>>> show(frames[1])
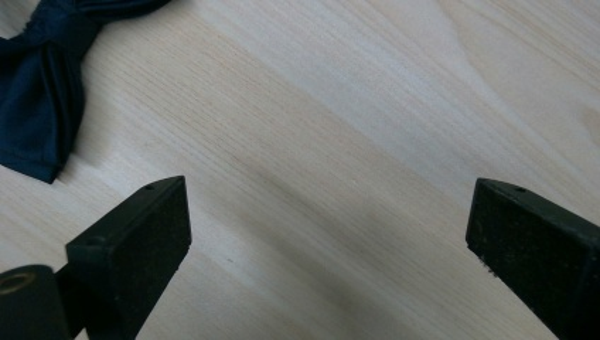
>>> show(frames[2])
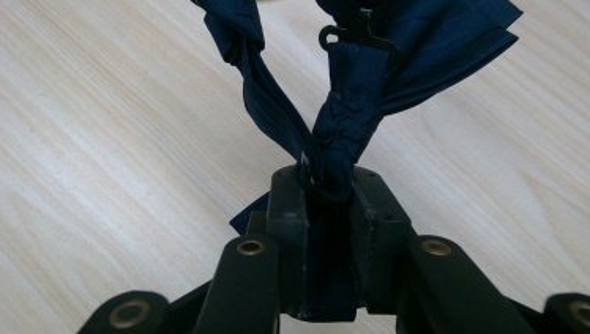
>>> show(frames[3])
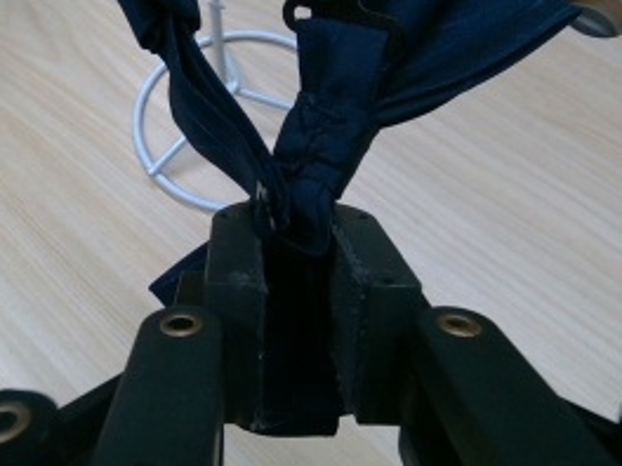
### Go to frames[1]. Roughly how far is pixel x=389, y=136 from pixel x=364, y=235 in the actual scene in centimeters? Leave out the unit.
4.3

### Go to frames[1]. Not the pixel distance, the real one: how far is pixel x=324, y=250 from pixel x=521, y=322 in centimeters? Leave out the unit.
8.9

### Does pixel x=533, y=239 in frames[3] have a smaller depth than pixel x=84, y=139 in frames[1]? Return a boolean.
false

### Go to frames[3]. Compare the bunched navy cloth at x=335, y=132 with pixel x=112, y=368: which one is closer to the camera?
bunched navy cloth at x=335, y=132

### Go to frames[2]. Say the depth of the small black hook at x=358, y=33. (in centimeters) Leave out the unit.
8.5

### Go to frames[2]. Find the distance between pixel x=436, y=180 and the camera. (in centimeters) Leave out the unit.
18.5

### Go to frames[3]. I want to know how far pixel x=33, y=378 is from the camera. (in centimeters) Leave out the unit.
24.7

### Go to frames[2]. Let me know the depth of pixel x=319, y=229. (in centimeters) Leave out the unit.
9.3

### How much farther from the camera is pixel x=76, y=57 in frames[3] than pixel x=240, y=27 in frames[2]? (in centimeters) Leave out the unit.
24.8

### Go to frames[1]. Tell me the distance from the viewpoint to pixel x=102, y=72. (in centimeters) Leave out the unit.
13.0

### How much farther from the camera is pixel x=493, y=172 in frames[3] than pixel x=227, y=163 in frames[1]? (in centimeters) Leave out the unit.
19.1

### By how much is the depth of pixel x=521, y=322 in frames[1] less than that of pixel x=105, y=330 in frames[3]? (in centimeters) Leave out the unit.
13.1

